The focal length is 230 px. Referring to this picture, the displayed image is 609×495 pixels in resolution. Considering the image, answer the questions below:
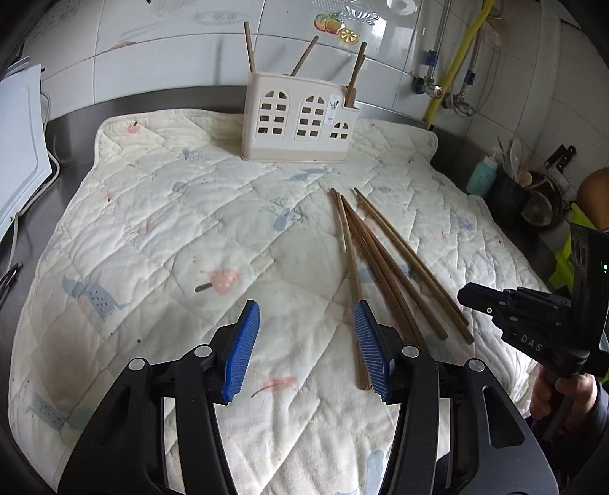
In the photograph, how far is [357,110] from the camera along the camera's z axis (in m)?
0.351

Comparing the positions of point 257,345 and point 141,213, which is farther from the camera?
point 141,213

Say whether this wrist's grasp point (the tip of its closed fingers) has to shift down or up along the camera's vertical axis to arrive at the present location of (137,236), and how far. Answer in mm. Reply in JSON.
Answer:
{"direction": "up", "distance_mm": 44}

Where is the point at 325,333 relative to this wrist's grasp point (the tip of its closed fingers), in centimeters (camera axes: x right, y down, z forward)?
(1.4, 3.0, 3.5)

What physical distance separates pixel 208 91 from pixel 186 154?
0.124 meters

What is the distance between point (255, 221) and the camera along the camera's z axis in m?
0.241

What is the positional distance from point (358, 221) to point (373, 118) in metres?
0.319

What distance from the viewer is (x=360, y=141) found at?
0.470 meters

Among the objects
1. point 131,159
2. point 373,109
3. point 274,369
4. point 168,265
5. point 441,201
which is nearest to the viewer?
point 274,369

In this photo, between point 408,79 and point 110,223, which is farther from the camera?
point 408,79

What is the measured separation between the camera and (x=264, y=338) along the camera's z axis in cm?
15.3

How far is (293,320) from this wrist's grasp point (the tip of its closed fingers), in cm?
4.4

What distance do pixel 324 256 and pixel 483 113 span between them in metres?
0.720

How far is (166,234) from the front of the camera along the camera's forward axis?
20.1 centimetres

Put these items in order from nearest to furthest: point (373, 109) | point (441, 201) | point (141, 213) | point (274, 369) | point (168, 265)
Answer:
point (274, 369) → point (168, 265) → point (141, 213) → point (441, 201) → point (373, 109)

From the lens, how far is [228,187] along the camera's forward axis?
0.920 ft

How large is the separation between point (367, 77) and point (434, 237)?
14.67 inches

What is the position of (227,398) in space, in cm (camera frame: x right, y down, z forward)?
(-2.6, 4.9, 6.1)

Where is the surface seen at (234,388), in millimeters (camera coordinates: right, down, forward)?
(-25, 50, 68)

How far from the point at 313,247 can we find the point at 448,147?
60.7cm

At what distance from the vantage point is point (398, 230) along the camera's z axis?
11.17 inches

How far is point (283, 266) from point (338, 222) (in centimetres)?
9.7

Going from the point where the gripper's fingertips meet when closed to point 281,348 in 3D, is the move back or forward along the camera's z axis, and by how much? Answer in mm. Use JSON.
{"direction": "forward", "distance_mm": 19}

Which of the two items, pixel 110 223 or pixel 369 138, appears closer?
pixel 110 223

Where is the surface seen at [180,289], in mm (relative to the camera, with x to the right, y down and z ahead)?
(-100, 34, 163)

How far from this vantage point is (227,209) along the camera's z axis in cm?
24.7

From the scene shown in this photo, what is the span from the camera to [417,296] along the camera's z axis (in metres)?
0.202
